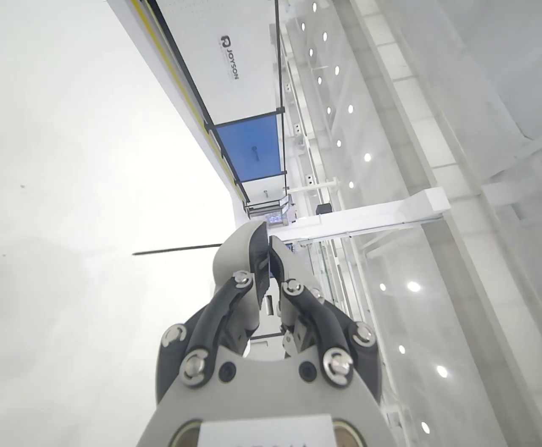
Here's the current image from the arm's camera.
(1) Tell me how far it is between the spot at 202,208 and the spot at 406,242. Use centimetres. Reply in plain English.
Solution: The distance is about 387.7 centimeters.
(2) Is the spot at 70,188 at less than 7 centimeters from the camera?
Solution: No
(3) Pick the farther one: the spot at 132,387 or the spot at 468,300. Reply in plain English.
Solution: That's the spot at 468,300.
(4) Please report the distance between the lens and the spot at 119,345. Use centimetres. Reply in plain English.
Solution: 18.9 centimeters.
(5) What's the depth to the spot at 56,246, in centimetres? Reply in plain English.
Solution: 14.3 centimeters, roughly.
